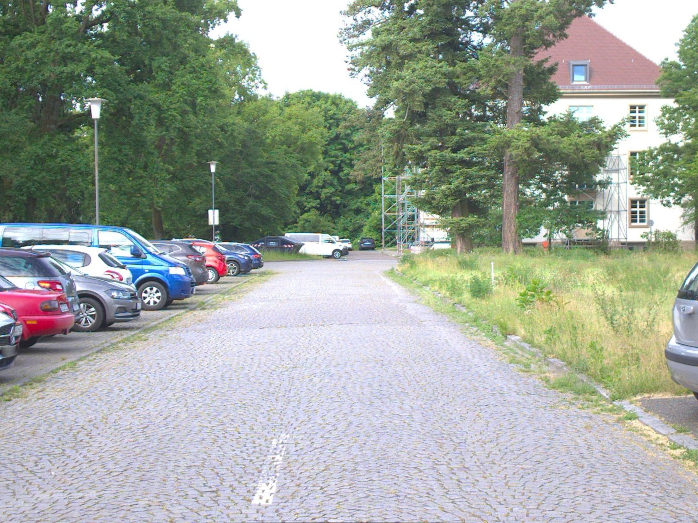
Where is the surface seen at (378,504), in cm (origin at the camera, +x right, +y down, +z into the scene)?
(17, 138, 852)

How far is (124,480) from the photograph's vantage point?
31.5ft

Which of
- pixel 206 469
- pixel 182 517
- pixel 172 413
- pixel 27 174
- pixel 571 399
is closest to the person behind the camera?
pixel 182 517

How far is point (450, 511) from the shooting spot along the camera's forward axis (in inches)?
327

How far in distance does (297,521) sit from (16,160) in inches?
2617

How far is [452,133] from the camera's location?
252 feet

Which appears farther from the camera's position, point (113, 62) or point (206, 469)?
point (113, 62)

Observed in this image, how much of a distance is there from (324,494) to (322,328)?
16.0 m

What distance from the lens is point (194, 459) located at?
10393 millimetres

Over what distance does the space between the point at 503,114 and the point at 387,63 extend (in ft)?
29.1

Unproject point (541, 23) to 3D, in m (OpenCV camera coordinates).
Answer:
(8.91, -10.95, 69.10)

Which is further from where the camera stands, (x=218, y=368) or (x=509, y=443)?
(x=218, y=368)

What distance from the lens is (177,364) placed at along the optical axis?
18.2 m

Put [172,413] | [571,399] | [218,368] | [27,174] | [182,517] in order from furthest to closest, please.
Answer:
[27,174] > [218,368] > [571,399] > [172,413] > [182,517]

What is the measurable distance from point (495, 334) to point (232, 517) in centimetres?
1606

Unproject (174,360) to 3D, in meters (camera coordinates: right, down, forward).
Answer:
(-2.23, 1.26, 19.08)

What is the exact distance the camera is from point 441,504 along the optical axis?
854cm

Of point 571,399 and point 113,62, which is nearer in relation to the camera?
point 571,399

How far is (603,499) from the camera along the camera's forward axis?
352 inches

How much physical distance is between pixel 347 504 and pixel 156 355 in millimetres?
11745

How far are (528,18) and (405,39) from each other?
6941 millimetres

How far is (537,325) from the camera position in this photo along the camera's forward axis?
2180cm

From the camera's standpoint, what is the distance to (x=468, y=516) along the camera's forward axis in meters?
8.12
